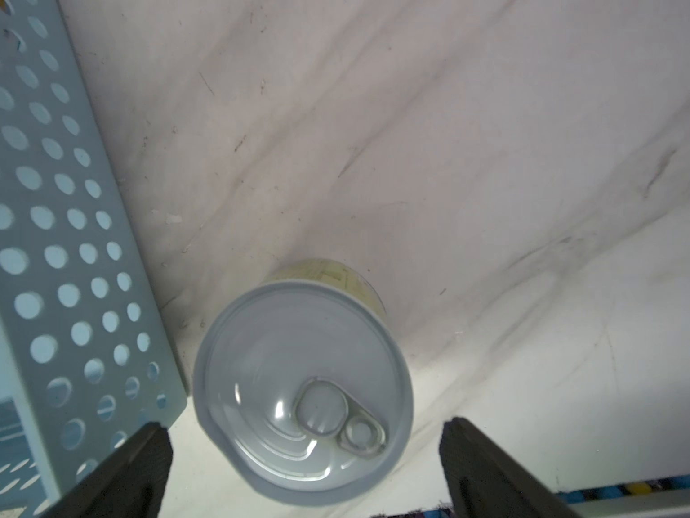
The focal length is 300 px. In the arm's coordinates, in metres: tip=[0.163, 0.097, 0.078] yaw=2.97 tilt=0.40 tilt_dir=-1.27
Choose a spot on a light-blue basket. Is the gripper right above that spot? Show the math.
Light-blue basket: at (27, 366)
Where the gripper would land: (309, 419)
Error right in the image ≈ -0.085 m
Error up in the image ≈ 0.021 m
Image right, in the arm's axes = (cos(yaw), sin(yaw)) = (cos(2.97), sin(2.97)) = (-0.985, 0.171)
Image up, in the arm's axes = (-sin(yaw), cos(yaw)) = (-0.171, -0.985)
Move = error right × image right + error up × image up = -0.085 × (-0.985, 0.171) + 0.021 × (-0.171, -0.985) = (0.080, -0.035) m
Goal = tip + move = (0.163, 0.097) + (0.080, -0.035) = (0.243, 0.062) m
Length of the move = √(0.080² + (-0.035)²) = 0.087 m
Lined up (within 0.02 m)? 0.087 ≥ 0.02, so no
